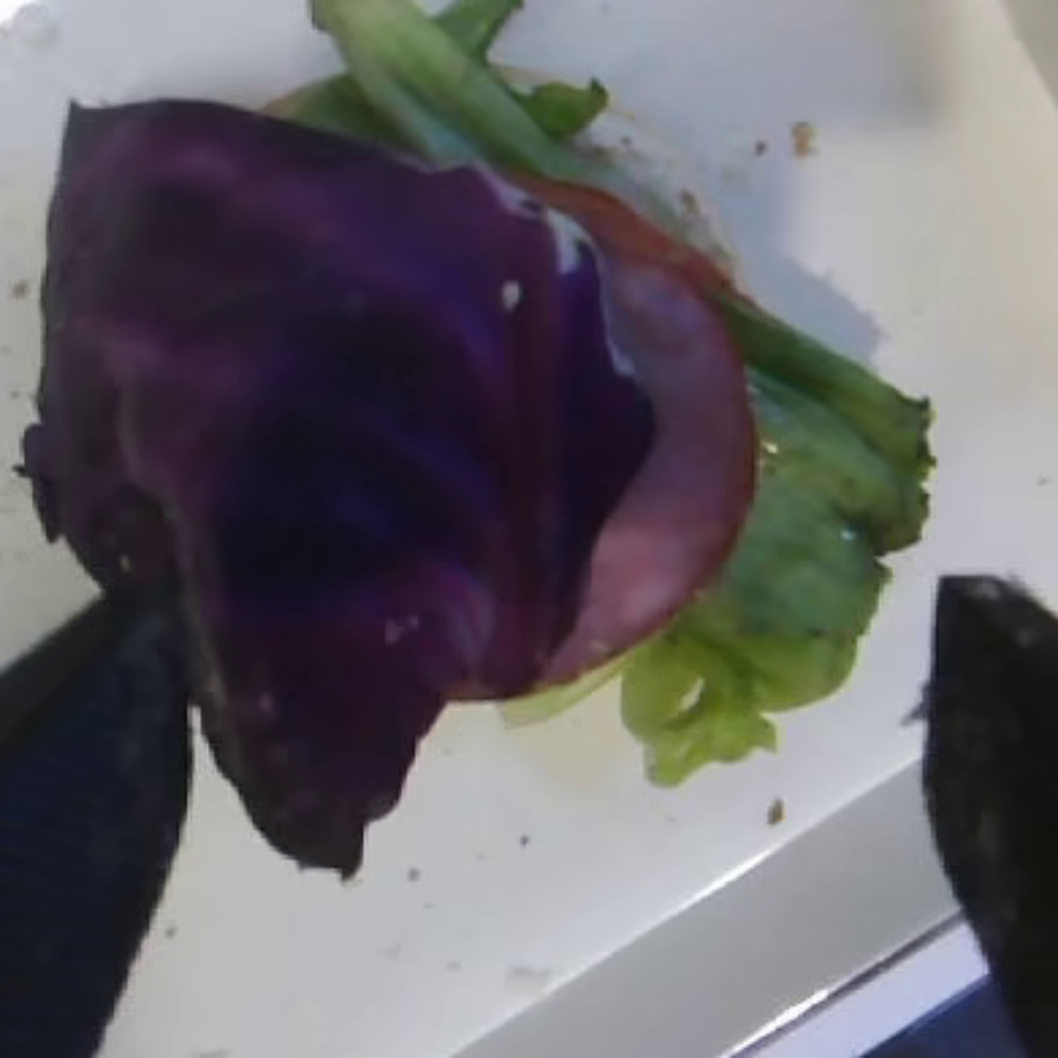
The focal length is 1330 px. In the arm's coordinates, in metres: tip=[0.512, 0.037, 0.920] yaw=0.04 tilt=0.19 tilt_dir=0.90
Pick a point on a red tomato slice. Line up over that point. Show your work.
Red tomato slice: pixel (671, 473)
Going straight down, the gripper lands at: (526, 564)
Offset right in the picture ≈ 0.017 m
Offset up in the picture ≈ 0.009 m
Picture right, in the arm's axes = (cos(yaw), sin(yaw)) = (cos(0.04), sin(0.04)) = (0.999, 0.040)
Picture up, in the arm's axes = (-sin(yaw), cos(yaw)) = (-0.040, 0.999)
Move = offset right × picture right + offset up × picture up = 0.017 × (0.999, 0.040) + 0.009 × (-0.040, 0.999) = (0.017, 0.010) m
Target = tip + move = (0.512, 0.037) + (0.017, 0.010) = (0.529, 0.047) m
Length of the move = √(0.017² + 0.010²) = 0.01972 m
Already lined up (within 0.02 m)? 0.01972 < 0.02, so yes
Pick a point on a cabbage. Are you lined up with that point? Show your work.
Cabbage: pixel (335, 462)
Going straight down, the gripper lands at: (526, 564)
Offset right in the picture ≈ -0.021 m
Offset up in the picture ≈ 0.013 m
Picture right, in the arm's axes = (cos(yaw), sin(yaw)) = (cos(0.04), sin(0.04)) = (0.999, 0.040)
Picture up, in the arm's axes = (-sin(yaw), cos(yaw)) = (-0.040, 0.999)
Move = offset right × picture right + offset up × picture up = -0.021 × (0.999, 0.040) + 0.013 × (-0.040, 0.999) = (-0.021, 0.012) m
Target = tip + move = (0.512, 0.037) + (-0.021, 0.012) = (0.491, 0.049) m
Length of the move = √((-0.021)² + 0.012²) = 0.024 m
Lined up (within 0.02 m)? 0.024 ≥ 0.02, so no
